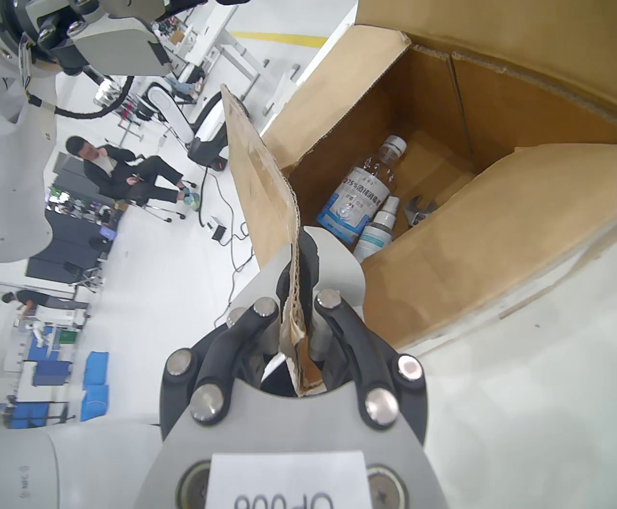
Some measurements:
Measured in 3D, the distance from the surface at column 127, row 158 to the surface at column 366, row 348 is 283 cm.
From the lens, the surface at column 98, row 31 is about 9 cm away.
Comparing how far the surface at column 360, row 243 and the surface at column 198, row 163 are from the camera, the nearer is the surface at column 360, row 243.
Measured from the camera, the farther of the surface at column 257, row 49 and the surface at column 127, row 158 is the surface at column 257, row 49.
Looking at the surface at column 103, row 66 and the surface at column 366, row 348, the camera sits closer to the surface at column 366, row 348.
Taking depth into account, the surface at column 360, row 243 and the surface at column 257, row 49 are 327 cm apart.
